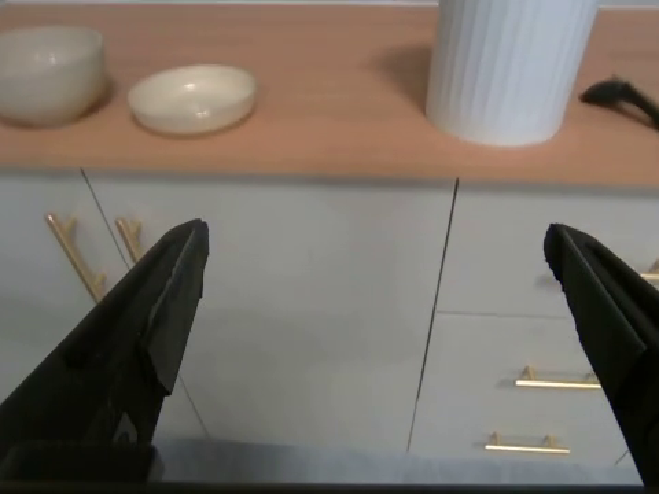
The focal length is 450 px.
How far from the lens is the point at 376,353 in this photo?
0.67m

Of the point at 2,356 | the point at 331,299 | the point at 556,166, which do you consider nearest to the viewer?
the point at 556,166

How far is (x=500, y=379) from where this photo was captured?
694mm

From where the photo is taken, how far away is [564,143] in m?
0.42

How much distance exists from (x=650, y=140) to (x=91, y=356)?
0.51 metres

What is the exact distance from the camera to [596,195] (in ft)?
1.40

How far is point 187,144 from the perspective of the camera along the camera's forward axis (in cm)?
43.2

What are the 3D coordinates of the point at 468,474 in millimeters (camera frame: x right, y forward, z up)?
(290, 923, -473)

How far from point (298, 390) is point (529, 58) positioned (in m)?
0.63

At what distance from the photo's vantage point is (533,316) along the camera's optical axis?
0.57m

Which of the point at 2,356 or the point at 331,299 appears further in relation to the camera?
the point at 2,356

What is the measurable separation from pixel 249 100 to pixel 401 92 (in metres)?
0.17

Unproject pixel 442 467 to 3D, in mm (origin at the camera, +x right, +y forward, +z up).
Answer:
(237, 932, -462)

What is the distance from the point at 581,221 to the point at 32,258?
654 millimetres

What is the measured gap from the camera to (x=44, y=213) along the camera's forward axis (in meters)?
0.52

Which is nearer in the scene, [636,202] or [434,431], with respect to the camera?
[636,202]

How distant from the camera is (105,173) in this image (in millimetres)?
465
